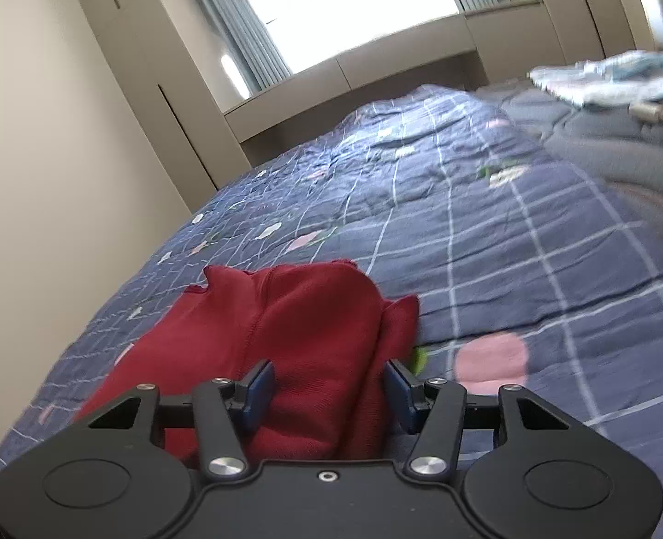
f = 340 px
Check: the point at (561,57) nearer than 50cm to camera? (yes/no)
no
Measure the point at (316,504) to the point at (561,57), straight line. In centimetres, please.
199.0
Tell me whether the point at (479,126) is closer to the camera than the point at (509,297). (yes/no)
no
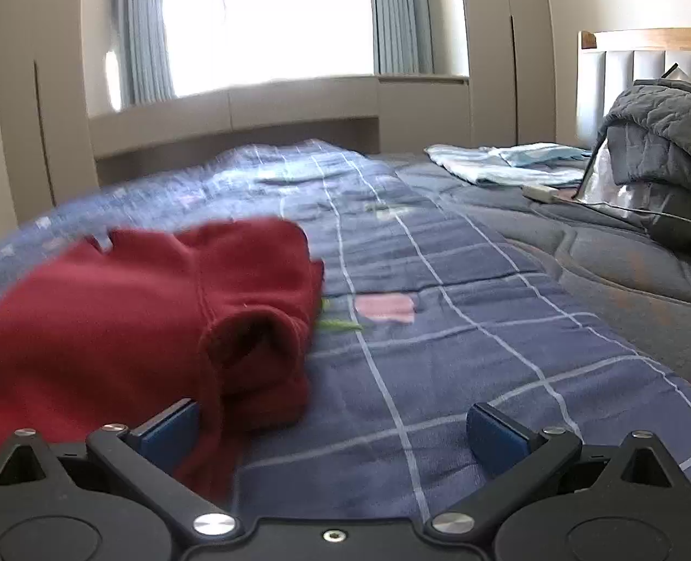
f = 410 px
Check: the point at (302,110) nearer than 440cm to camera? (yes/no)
yes
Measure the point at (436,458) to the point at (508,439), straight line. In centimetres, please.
4.4
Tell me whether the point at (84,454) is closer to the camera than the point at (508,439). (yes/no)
yes
